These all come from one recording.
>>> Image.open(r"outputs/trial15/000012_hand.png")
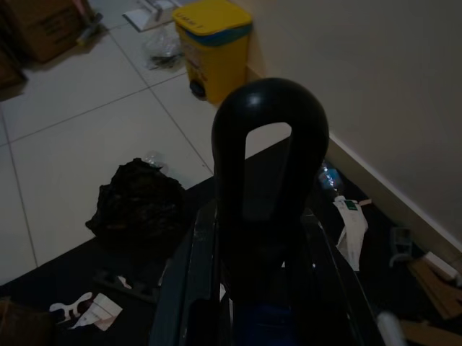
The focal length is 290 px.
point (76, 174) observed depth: 85.6 centimeters.
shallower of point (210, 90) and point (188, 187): Point (188, 187).
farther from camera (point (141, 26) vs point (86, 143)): Point (141, 26).
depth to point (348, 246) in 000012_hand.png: 64.9 centimeters.
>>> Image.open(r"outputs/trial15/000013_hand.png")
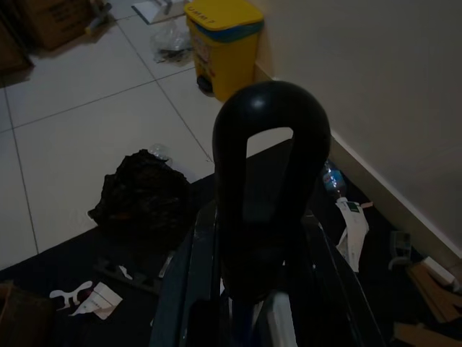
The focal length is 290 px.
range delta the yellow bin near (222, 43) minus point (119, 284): 19.4 centimeters.
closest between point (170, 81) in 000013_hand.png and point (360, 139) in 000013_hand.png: Point (360, 139) in 000013_hand.png.
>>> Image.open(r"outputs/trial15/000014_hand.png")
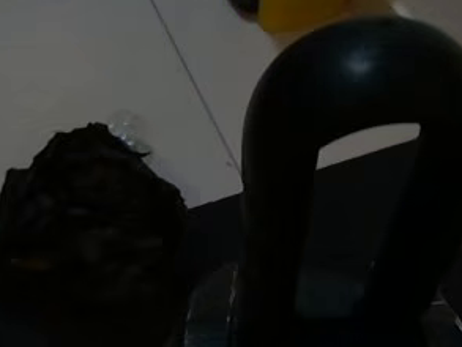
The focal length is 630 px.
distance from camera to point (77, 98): 91.8 centimeters.
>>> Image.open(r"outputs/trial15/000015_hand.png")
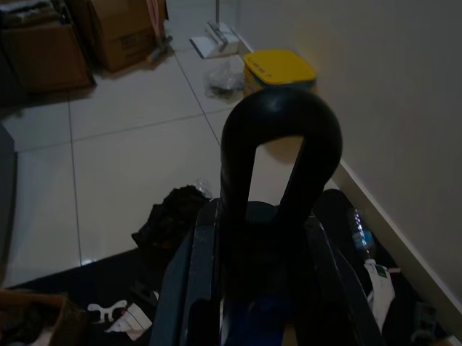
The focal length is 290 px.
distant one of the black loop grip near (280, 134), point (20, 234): Point (20, 234).
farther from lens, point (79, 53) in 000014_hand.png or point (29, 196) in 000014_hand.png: Point (79, 53) in 000014_hand.png.
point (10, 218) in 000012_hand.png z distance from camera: 78.8 centimeters.
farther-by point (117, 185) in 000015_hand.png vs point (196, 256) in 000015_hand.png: 86.2 centimeters.
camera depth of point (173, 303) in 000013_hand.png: 6.5 centimeters.
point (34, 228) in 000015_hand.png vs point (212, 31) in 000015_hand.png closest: Point (34, 228) in 000015_hand.png.
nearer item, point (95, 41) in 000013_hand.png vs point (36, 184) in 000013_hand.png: Point (36, 184) in 000013_hand.png.
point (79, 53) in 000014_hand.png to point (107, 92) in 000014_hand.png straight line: 8.9 centimeters.
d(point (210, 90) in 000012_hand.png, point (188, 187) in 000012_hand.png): 35.8 centimeters.
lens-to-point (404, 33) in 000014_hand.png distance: 6.6 centimeters.
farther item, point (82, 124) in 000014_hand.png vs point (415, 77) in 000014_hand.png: Point (82, 124) in 000014_hand.png.
